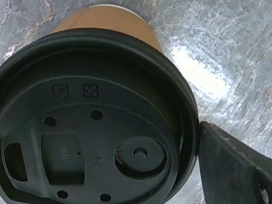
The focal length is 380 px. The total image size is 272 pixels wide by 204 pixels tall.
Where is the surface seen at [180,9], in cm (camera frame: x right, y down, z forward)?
(2.6, -5.4, 22.2)

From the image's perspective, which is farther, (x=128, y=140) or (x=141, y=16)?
(x=141, y=16)

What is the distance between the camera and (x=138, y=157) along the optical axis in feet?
0.455

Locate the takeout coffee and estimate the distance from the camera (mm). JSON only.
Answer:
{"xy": [87, 154], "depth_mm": 137}

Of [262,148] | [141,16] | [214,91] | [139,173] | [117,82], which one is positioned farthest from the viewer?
[262,148]

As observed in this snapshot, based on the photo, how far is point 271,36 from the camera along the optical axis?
0.758 ft

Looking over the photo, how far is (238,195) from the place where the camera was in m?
0.110

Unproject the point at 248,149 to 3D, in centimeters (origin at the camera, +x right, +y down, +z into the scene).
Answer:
(3.3, 1.4, 11.9)

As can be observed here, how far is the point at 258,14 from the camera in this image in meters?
0.224

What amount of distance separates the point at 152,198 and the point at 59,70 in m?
0.060

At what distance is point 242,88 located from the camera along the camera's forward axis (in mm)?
248

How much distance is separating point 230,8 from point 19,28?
126 mm

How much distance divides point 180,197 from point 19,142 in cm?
18.3

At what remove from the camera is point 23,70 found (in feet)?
0.431

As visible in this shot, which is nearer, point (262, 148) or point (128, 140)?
point (128, 140)

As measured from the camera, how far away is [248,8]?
0.730 feet

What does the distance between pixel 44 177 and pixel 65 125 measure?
2.5cm

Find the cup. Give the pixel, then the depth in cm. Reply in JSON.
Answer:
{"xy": [91, 132], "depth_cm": 13.1}

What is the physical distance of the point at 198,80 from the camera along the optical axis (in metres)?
0.245
